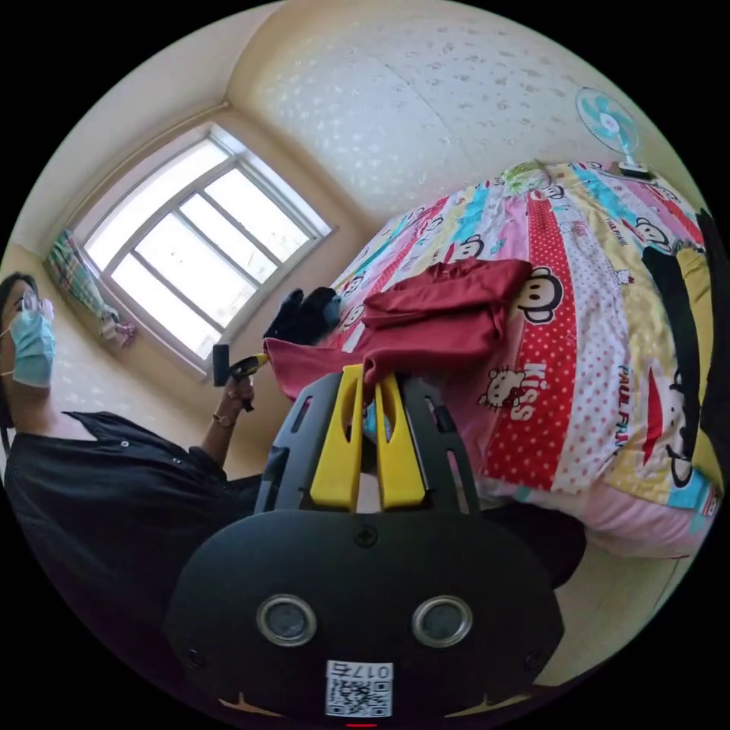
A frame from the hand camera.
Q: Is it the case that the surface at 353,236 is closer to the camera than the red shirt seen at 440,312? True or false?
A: false
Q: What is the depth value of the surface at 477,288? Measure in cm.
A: 43.2 cm
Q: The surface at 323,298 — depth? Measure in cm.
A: 103.7 cm
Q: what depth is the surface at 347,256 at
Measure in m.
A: 1.847 m
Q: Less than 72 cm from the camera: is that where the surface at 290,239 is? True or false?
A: false
